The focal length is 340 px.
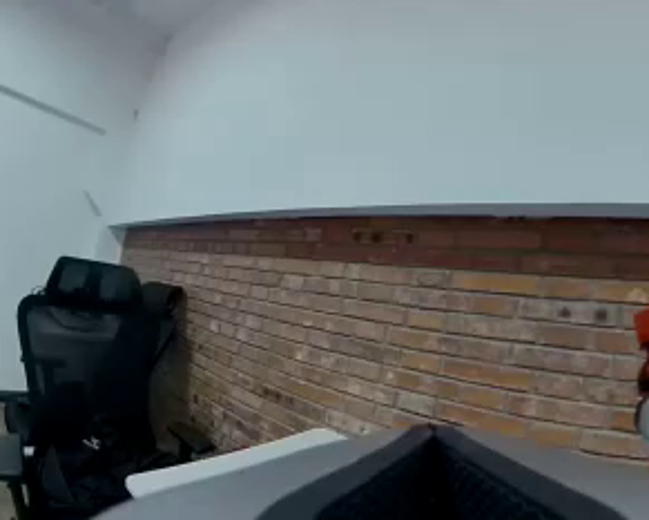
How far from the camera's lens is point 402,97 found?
0.910 m

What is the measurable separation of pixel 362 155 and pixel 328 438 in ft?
2.790

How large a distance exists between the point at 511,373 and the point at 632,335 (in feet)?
0.987

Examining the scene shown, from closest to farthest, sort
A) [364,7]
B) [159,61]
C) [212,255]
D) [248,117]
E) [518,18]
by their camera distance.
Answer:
1. [518,18]
2. [364,7]
3. [248,117]
4. [212,255]
5. [159,61]

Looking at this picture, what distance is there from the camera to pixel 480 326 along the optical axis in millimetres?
775

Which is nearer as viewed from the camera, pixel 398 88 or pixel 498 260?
pixel 498 260

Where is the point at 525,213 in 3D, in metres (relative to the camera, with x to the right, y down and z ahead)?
(0.458, -0.113, 0.681)

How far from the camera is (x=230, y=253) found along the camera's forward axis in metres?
1.580

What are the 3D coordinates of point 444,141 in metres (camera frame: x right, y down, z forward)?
(0.293, -0.305, 0.788)

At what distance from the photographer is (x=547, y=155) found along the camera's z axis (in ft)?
1.988

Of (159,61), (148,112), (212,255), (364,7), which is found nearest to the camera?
(364,7)

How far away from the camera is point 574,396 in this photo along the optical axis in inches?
23.18

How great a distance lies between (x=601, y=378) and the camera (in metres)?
0.555

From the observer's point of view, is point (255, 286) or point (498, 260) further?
point (255, 286)

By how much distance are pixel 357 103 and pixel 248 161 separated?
21.26 inches

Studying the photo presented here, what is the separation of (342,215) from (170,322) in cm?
104.4

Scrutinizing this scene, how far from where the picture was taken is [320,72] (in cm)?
120.2

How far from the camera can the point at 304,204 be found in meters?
1.090

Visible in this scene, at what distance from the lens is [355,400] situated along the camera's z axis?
0.987 m

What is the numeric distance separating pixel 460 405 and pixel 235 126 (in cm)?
144.4

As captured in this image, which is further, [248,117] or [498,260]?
[248,117]

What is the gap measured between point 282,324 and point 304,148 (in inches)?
24.78

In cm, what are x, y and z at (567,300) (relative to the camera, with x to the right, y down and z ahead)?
(55.4, 9.7, 64.0)
